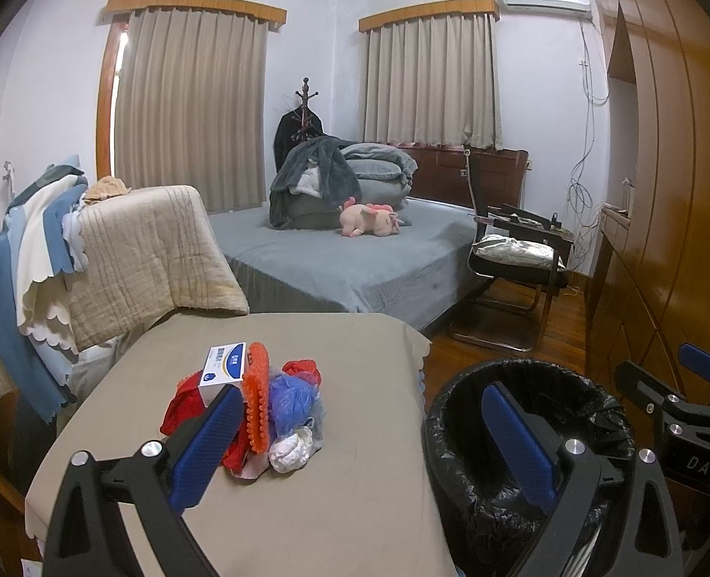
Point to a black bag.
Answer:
[459, 438]

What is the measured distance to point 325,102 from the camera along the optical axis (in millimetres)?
2979

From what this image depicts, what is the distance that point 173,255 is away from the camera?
561 mm

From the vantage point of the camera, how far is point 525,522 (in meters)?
0.195

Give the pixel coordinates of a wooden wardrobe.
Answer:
(678, 188)

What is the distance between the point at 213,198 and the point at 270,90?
1.258 metres

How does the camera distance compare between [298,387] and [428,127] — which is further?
[428,127]

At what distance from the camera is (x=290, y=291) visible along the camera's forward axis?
980mm

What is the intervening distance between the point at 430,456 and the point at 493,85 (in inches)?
107.50

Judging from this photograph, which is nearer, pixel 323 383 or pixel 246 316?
pixel 323 383

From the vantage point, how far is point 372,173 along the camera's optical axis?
1563 mm

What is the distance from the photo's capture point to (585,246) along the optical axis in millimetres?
1862

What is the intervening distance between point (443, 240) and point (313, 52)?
2.906 m

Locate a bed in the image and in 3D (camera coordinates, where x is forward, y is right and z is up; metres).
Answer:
[353, 256], at (1.129, -0.007, 0.123)

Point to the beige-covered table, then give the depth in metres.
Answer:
[290,503], 0.258 metres

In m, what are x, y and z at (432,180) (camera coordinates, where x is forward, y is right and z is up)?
(2.590, 0.722, 1.021)

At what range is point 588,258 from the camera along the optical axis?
1876mm

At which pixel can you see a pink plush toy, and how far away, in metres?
(370, 219), 1.426 metres

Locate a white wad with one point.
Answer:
[290,452]

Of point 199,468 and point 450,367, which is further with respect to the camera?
point 450,367

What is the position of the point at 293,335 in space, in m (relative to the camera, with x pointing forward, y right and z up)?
(0.567, -0.120, -0.092)

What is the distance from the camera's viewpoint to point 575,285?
200.3cm

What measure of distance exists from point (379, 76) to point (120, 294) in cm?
311.0
